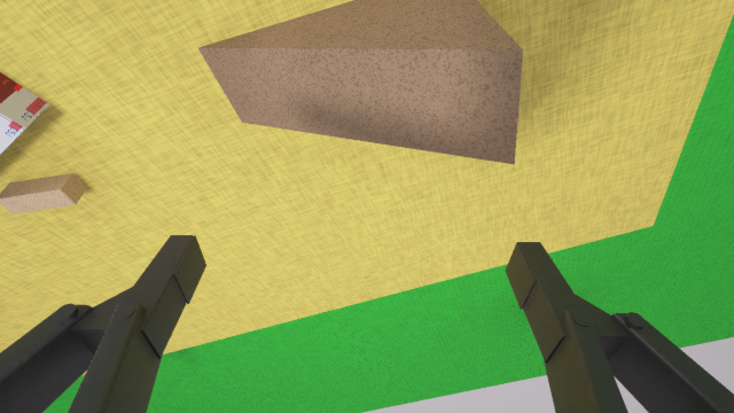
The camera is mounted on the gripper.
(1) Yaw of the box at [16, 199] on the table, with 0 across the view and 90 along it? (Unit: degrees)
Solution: 7
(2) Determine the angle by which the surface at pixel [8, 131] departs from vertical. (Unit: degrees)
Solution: 90
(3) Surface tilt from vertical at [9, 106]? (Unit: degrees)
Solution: 0
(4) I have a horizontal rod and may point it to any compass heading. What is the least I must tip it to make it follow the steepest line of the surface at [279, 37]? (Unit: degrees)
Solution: 90
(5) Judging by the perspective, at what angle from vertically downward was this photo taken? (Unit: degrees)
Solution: 46
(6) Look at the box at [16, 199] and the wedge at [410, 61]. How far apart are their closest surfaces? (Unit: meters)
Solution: 0.162
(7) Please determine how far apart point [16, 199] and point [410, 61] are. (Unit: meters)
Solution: 0.349
